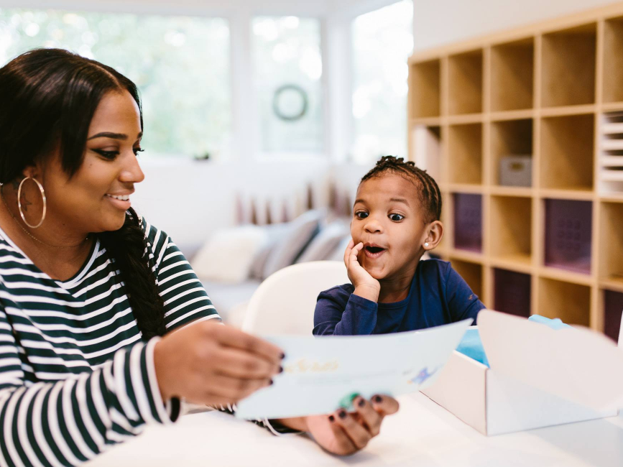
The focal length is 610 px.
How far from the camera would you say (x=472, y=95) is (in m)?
2.97

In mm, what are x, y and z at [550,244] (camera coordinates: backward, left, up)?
(-2463, -964, -45)

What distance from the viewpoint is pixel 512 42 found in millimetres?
2548

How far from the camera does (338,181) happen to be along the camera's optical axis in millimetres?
4735

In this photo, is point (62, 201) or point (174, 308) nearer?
point (62, 201)

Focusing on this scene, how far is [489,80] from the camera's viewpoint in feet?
8.71

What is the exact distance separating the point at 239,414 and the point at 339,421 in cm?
17

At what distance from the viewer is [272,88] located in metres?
4.73

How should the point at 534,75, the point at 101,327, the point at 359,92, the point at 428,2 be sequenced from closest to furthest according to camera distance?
the point at 101,327
the point at 534,75
the point at 428,2
the point at 359,92

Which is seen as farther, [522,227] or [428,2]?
[428,2]

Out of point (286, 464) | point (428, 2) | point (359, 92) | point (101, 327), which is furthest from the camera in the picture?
point (359, 92)

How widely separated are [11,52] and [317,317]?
3.76 metres

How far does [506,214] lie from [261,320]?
1.74 meters

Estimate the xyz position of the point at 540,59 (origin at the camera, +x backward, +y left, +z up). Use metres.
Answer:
(-2.37, -0.89, 0.67)

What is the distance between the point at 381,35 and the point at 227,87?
1.23 meters

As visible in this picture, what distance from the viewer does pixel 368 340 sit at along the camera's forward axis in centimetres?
65

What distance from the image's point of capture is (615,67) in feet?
6.99

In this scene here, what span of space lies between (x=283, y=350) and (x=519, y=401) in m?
0.43

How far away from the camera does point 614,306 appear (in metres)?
2.20

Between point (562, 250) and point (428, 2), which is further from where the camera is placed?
point (428, 2)

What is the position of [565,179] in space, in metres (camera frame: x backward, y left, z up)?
(-2.48, -1.03, 0.22)

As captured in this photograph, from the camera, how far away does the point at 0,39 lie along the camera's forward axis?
13.2 feet

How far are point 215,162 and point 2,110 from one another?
12.1ft
